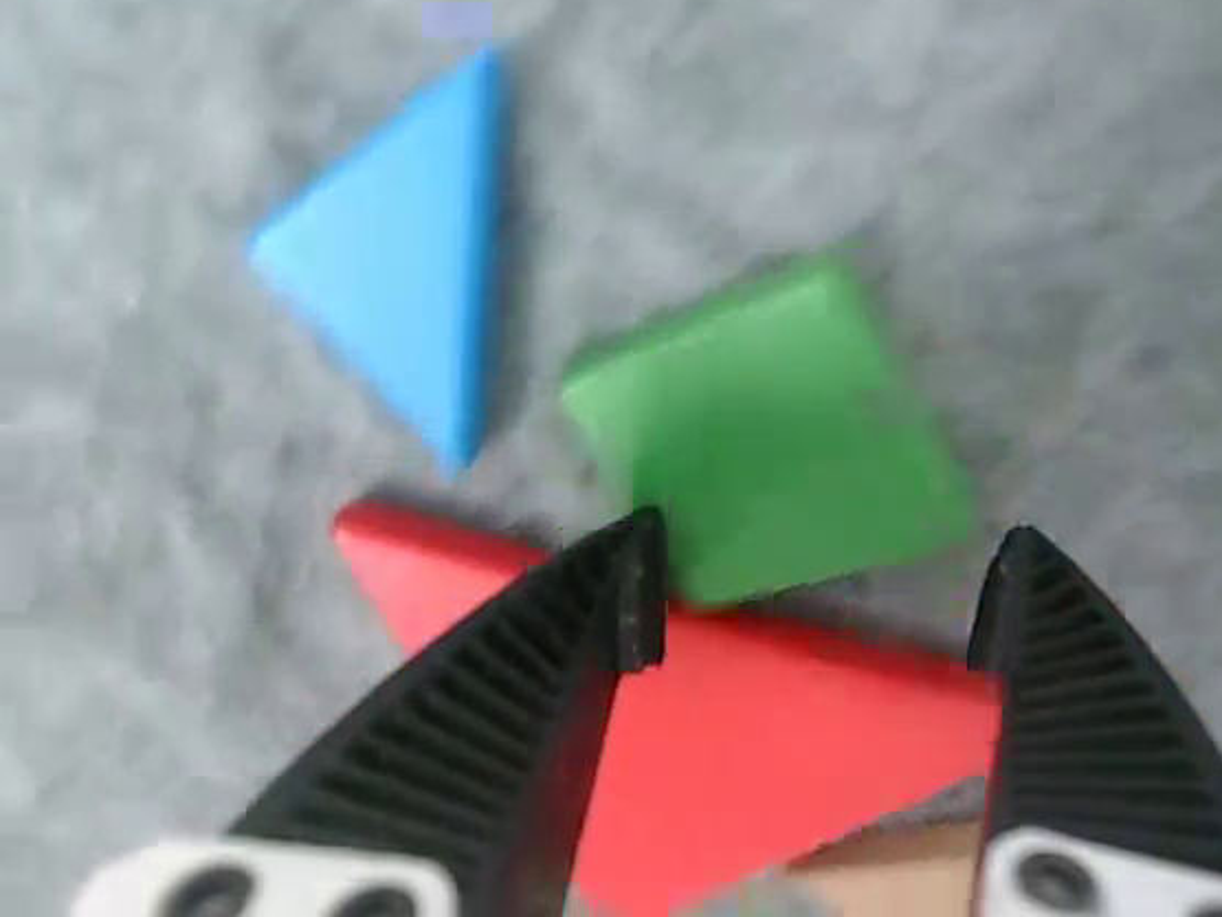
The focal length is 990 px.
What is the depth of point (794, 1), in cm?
10.1
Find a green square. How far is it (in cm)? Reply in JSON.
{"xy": [768, 425], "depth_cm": 10.6}
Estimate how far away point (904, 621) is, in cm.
12.5
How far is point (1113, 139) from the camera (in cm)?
10.7
